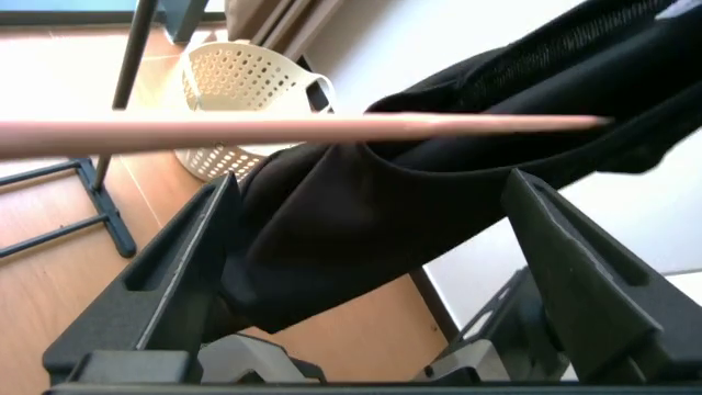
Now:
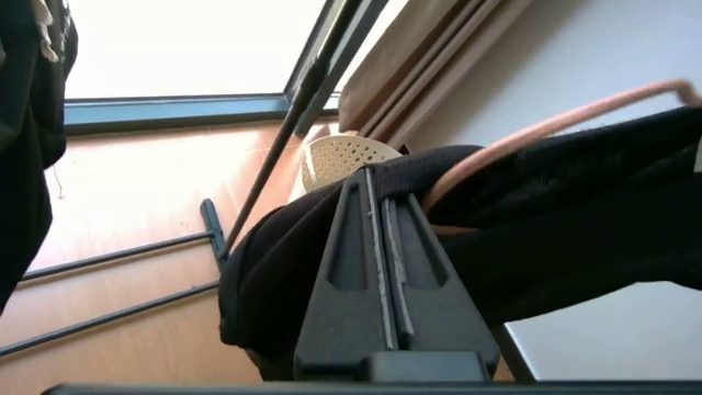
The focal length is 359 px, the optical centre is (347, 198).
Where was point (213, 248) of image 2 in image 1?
[81, 180]
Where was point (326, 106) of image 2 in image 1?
[207, 9]
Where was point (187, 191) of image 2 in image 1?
[31, 112]
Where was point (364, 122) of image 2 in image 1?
[256, 30]
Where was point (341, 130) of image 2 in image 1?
[231, 38]
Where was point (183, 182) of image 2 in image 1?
[24, 100]
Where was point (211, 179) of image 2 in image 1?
[65, 96]
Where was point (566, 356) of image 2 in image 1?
[452, 254]
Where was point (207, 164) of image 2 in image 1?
[57, 77]
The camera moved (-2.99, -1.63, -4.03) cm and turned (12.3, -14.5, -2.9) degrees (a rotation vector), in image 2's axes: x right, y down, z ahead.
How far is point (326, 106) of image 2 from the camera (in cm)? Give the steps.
Same point in image 1: (207, 9)
Lens distortion: small
Corrected for the turn = (207, 9) rotated by (-12.3, 14.5, 2.9) degrees = (318, 103)
Parallax in x = 318 - 326 = -8 px, too small to triangulate
Depth by eye ≈ 165.0 cm
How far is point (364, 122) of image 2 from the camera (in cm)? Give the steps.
Same point in image 1: (256, 30)
Lens distortion: small
Corrected for the turn = (256, 30) rotated by (-12.3, 14.5, 2.9) degrees = (358, 118)
Parallax in x = 358 - 364 = -6 px, too small to triangulate
Depth by eye ≈ 159.0 cm
